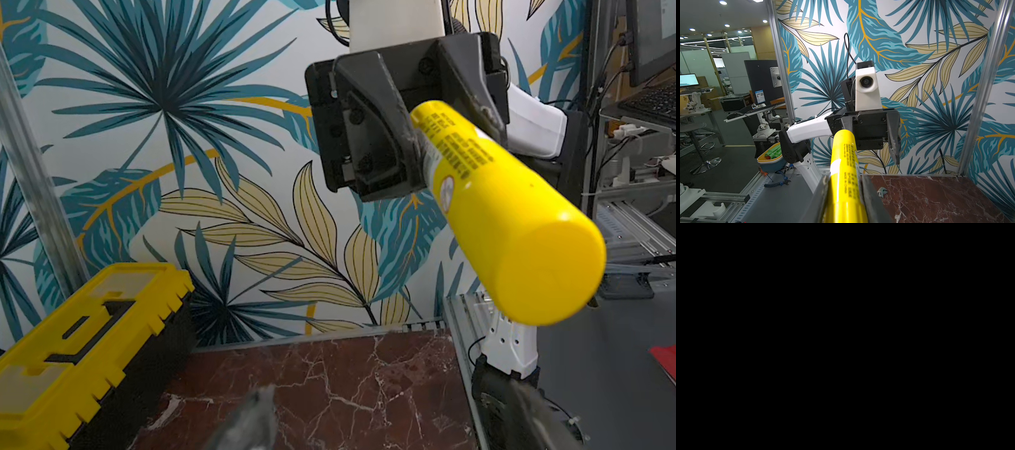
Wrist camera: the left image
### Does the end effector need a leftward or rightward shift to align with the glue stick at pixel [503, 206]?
My answer: right.

